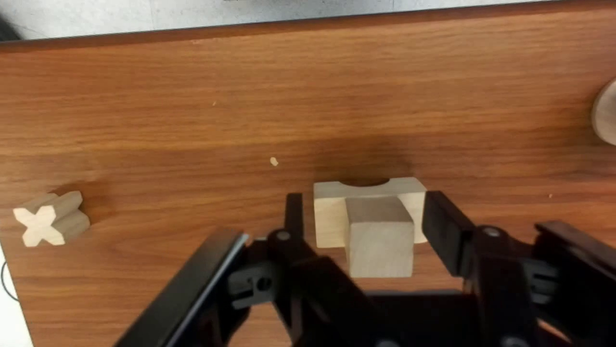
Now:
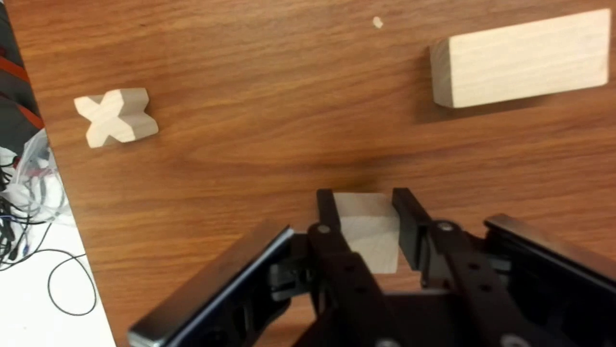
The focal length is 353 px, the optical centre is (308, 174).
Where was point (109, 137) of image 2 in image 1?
[42, 240]
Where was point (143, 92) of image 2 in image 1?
[77, 195]
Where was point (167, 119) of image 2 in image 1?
[98, 216]
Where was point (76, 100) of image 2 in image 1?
[15, 210]
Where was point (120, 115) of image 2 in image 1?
[52, 224]
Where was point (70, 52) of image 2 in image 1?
[15, 156]
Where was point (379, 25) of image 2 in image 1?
[275, 163]
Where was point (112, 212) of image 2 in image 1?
[48, 284]
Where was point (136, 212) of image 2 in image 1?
[68, 286]
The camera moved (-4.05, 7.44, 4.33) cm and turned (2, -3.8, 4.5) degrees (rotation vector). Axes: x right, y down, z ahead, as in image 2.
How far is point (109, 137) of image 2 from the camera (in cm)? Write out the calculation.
Match in image 1: (42, 240)
Lens distortion: small
Corrected for the turn = (42, 240) rotated by (-2, 3.8, -4.5) degrees = (81, 269)
Shift in y = 269 - 137 = 132 px
Pixels from centre = 269 - 174 = 95 px
Depth = (focal length × move down - pixels from centre × move ahead) / shift = (353 × 7.44 - 95 × 4.33) / 132 = (2626.32 - 411.35) / 132 = 2214.97 / 132 = 16.8 cm
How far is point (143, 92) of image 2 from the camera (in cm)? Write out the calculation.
Match in image 1: (77, 195)
Lens distortion: small
Corrected for the turn = (77, 195) rotated by (-2, 3.8, -4.5) degrees = (111, 223)
Shift in y = 223 - 92 = 131 px
Pixels from centre = 223 - 174 = 49 px
Depth = (focal length × move down - pixels from centre × move ahead) / shift = (353 × 7.44 - 49 × 4.33) / 131 = (2626.32 - 212.17) / 131 = 2414.15 / 131 = 18.4 cm
